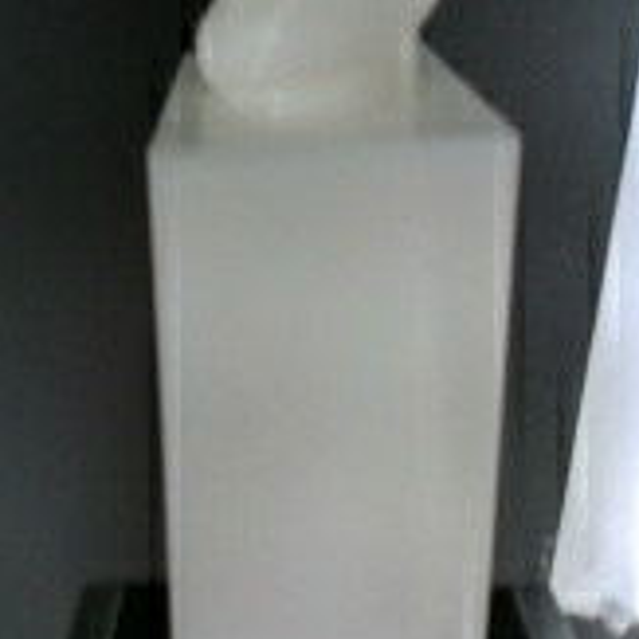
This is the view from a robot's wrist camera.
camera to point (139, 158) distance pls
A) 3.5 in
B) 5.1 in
A)
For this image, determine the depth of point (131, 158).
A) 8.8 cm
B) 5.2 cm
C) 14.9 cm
A)
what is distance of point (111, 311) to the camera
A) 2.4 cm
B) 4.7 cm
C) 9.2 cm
C)
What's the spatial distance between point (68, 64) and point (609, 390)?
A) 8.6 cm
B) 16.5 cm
A)
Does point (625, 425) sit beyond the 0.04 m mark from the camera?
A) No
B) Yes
B)
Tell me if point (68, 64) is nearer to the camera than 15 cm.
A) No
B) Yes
B)
